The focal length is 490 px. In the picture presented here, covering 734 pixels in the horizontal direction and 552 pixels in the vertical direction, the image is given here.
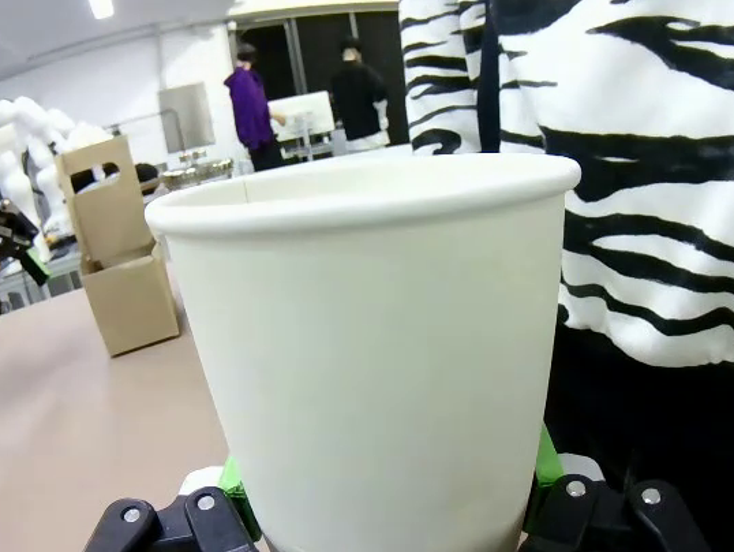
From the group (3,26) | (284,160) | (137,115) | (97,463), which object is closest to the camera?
(97,463)

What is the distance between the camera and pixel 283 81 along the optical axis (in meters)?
6.060

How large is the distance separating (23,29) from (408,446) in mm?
5339

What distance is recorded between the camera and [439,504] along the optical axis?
0.083 m

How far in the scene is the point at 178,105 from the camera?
569.8 centimetres

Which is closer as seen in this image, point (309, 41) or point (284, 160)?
point (284, 160)

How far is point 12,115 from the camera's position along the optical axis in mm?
1654

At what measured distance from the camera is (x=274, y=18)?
5802mm

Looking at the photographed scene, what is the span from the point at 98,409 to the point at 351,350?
1.321 ft

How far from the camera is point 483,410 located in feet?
0.260

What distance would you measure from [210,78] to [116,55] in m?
1.287

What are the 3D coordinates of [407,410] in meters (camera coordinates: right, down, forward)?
(0.006, 0.021, 0.075)

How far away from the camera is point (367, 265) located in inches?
2.60

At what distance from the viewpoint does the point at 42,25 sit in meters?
3.658

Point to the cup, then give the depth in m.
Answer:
(370,362), 0.071 m

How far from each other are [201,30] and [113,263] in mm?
6239

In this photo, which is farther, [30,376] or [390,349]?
[30,376]

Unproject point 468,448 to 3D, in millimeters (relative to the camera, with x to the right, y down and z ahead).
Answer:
(18, 30, 81)
